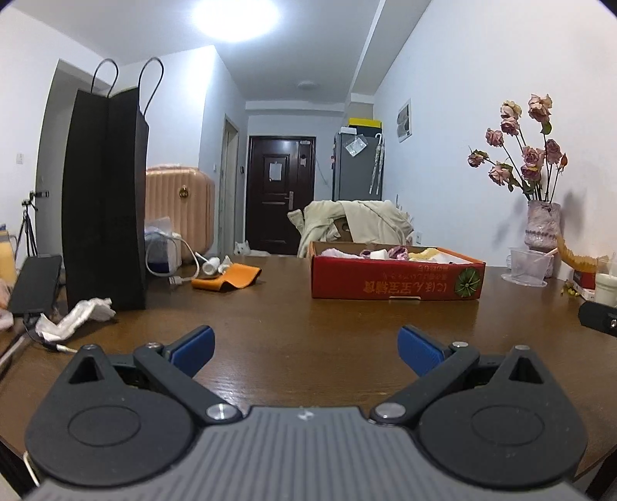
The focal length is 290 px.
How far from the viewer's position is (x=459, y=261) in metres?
0.562

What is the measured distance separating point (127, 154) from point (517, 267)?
879 millimetres

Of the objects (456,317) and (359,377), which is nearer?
(359,377)

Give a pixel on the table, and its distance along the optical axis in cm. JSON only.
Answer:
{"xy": [308, 328], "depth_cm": 35.5}

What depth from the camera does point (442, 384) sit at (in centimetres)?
6.9

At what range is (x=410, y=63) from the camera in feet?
6.540

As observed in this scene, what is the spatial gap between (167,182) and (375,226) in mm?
971

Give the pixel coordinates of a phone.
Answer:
(34, 286)

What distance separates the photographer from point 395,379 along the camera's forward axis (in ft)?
0.793

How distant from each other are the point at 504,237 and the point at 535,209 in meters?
0.361

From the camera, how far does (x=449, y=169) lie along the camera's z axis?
1.535 metres

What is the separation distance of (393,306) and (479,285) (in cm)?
18.8

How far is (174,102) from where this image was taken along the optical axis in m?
2.543

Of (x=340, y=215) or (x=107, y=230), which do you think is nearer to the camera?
(x=107, y=230)

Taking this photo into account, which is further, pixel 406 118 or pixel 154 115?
pixel 154 115

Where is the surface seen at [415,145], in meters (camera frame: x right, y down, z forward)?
(0.870, -0.901, 2.080)

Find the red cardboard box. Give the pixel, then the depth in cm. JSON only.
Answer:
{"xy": [397, 279], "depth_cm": 46.4}

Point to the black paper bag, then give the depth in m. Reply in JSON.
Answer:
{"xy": [106, 201], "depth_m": 0.323}

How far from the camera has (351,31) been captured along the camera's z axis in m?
2.173

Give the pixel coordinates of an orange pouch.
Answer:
(227, 279)

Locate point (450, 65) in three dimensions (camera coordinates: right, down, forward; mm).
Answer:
(884, -1187, 1326)

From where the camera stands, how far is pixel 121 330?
291mm

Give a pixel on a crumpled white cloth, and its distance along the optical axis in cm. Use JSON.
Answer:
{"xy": [75, 314], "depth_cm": 25.4}
